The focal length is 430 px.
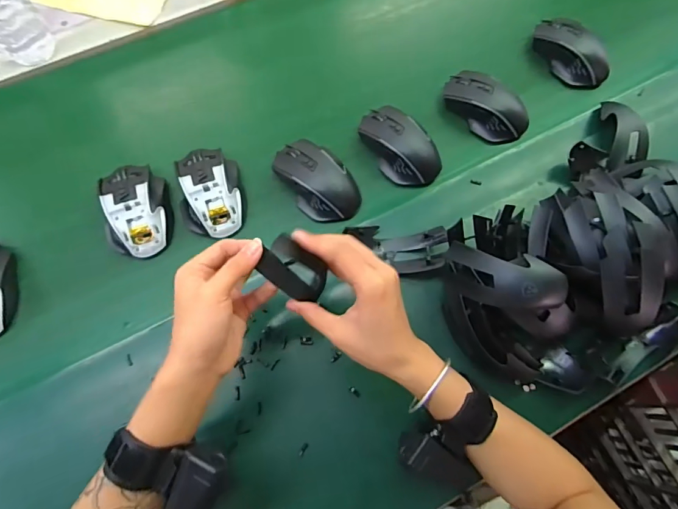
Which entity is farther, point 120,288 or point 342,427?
point 120,288

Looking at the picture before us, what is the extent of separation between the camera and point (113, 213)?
48.8cm

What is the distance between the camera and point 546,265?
395 millimetres

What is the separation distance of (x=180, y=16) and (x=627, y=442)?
86.4cm

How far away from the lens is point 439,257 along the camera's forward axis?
0.457m

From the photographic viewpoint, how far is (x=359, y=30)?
64.4 cm

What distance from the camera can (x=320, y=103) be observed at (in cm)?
69.6

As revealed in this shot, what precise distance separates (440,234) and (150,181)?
1.109ft

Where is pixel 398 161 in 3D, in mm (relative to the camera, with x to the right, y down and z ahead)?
(75, -116, 528)

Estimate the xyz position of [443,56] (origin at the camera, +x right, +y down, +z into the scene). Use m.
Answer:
(0.157, -0.294, 0.627)

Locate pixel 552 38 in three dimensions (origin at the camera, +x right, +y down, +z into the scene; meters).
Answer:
(0.295, -0.298, 0.575)

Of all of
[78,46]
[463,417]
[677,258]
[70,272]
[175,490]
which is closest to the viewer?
[175,490]

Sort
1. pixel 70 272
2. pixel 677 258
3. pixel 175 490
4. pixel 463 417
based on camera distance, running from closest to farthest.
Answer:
pixel 175 490, pixel 463 417, pixel 677 258, pixel 70 272

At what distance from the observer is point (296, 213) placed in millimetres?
537

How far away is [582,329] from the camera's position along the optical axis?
43.5 centimetres

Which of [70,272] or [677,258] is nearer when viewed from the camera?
[677,258]

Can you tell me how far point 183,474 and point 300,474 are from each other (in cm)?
13.7

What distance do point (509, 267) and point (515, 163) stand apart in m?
0.201

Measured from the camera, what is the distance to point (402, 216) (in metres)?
0.497

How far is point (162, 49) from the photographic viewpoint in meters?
0.654

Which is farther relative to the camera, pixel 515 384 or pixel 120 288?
pixel 120 288

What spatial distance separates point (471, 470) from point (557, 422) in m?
0.111

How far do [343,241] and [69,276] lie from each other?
37.8 centimetres
